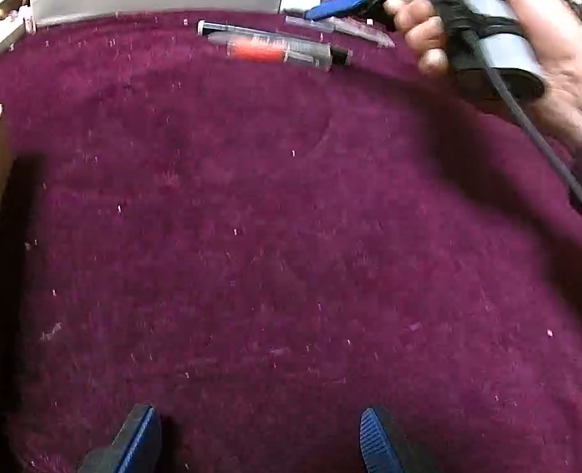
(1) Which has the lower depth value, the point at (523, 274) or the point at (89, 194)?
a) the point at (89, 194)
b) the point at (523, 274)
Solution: a)
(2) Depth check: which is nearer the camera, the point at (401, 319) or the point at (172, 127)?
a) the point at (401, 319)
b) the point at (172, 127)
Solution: a)
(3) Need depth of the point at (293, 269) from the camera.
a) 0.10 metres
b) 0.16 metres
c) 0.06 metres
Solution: b)
